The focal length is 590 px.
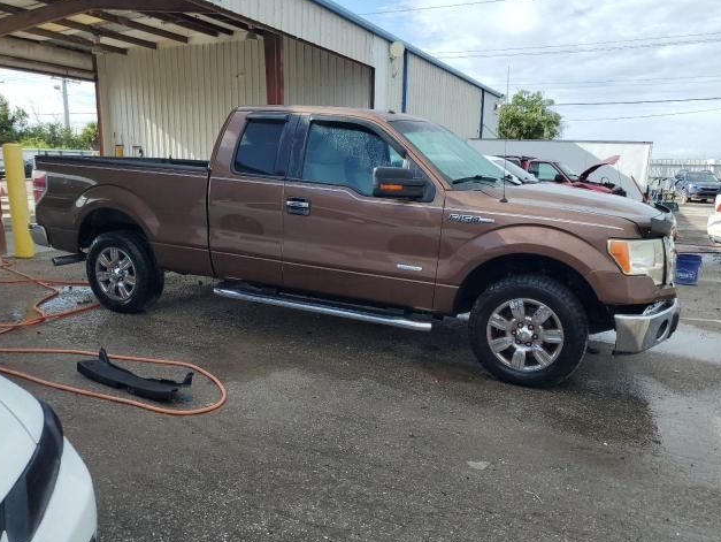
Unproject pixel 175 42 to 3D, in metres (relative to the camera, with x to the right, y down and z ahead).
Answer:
(-4.35, -5.38, 13.90)

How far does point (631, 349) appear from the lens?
406 cm

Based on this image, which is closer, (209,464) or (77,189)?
(209,464)

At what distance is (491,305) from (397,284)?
0.75 metres

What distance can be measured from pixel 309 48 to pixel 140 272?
10046 millimetres

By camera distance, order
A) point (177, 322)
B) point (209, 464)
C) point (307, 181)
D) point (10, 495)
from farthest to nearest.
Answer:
point (177, 322), point (307, 181), point (209, 464), point (10, 495)

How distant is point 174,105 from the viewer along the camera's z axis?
47.8 ft

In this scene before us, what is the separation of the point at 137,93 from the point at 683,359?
14041 mm

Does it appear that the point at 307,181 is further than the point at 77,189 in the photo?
No

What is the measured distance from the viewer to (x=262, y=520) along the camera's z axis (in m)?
2.76

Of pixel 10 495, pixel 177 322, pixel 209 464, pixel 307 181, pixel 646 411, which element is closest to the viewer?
pixel 10 495

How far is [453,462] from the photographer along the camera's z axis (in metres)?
3.36

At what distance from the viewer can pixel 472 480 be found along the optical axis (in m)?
3.18

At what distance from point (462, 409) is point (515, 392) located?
1.71 feet

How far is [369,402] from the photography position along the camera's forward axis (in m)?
4.13

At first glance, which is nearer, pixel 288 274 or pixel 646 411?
pixel 646 411

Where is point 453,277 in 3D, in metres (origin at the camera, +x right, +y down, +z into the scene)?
(0.70, 0.05, 4.46)

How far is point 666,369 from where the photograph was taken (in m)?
4.99

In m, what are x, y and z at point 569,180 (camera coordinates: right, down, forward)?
(4.55, -1.98, 12.92)

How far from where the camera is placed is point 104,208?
229 inches

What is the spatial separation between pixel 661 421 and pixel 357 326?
2.84 metres

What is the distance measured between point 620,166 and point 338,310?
18.7 meters

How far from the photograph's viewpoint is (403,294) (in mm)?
4662
